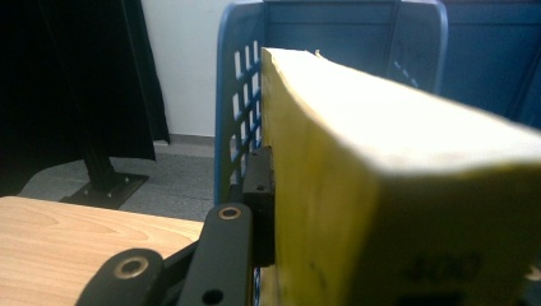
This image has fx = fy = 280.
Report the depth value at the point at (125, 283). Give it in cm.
about 5.7cm
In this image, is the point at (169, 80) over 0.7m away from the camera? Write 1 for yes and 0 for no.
1
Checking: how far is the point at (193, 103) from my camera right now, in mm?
about 1758mm
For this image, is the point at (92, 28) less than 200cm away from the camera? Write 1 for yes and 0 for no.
1
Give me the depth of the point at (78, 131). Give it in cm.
about 129.5cm
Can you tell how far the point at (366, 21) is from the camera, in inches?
about 6.8in
